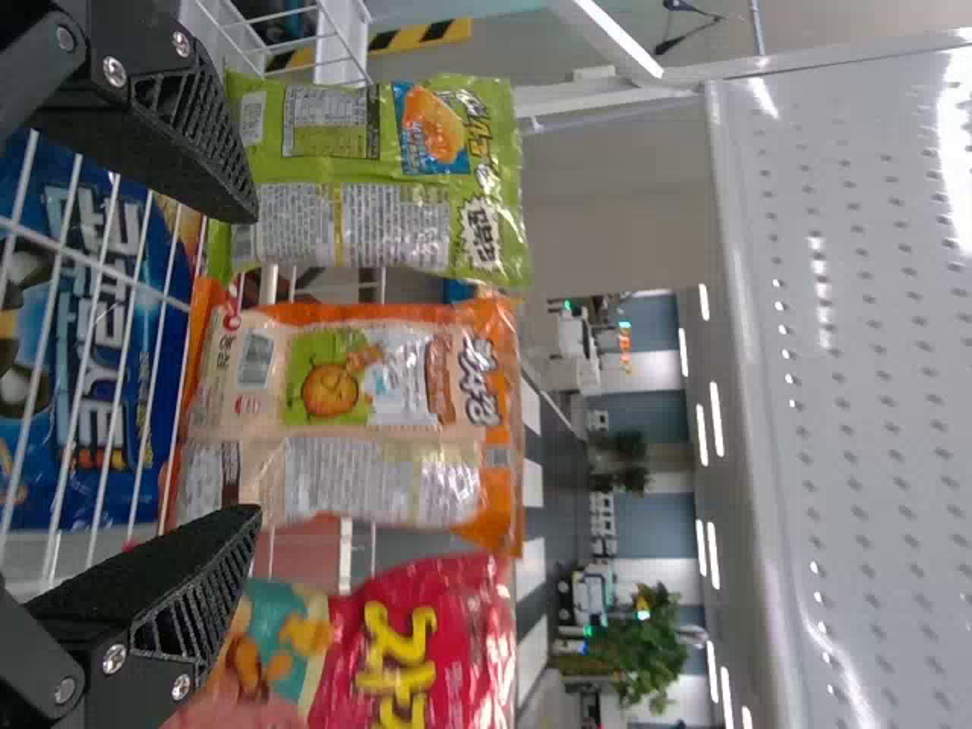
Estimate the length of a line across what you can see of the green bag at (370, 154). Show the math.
Real span ≈ 12.1 cm
Opposite edges: (369, 265), (372, 85)
Span in the image = √((372 - 369)² + (265 - 85)²) = 180 px
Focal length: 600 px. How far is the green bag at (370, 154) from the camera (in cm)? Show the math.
Depth = focal length · real span / span in the image = 600 · 12.1 / 180 = 40.3 cm
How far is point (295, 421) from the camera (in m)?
0.35
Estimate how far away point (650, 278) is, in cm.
212.5
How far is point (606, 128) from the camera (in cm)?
164.5
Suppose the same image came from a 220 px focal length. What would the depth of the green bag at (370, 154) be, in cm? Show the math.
Depth = focal length · real span / span in the image = 220 · 12.1 / 180 = 14.8 cm
